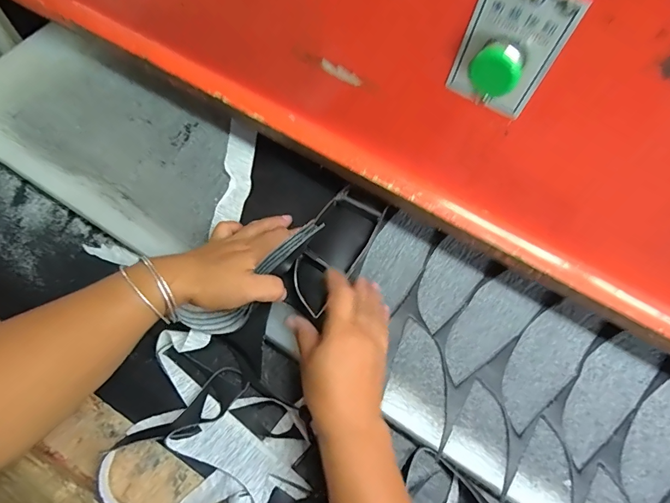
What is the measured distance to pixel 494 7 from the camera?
10.31 inches

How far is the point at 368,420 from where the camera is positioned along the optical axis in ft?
1.112

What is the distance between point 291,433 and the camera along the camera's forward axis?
409 millimetres

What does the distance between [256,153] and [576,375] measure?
0.438 metres

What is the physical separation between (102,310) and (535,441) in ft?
1.344

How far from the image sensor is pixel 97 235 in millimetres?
495

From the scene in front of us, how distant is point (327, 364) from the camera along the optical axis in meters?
0.352

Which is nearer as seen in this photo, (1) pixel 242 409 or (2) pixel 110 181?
(1) pixel 242 409

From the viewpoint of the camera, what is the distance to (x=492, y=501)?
1.342 ft

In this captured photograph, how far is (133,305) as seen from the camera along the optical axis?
13.24 inches

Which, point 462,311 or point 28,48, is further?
point 28,48

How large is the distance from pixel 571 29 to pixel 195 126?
42.7cm

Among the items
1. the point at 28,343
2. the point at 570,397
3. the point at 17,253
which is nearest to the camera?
the point at 28,343

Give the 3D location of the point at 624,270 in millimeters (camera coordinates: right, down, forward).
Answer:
(259, 17, 372)

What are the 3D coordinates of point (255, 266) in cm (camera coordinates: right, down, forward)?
(-7.4, 1.4, 38.4)

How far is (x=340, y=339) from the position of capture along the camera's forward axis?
35.4 centimetres

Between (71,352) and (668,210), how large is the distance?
46.6 centimetres

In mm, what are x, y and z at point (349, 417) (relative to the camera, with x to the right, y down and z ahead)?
(12, 135, 337)

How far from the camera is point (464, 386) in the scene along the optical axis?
0.418 m

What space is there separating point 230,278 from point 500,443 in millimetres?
302

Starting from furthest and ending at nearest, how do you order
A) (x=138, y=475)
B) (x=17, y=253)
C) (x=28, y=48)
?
(x=28, y=48)
(x=17, y=253)
(x=138, y=475)

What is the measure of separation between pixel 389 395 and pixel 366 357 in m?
0.080
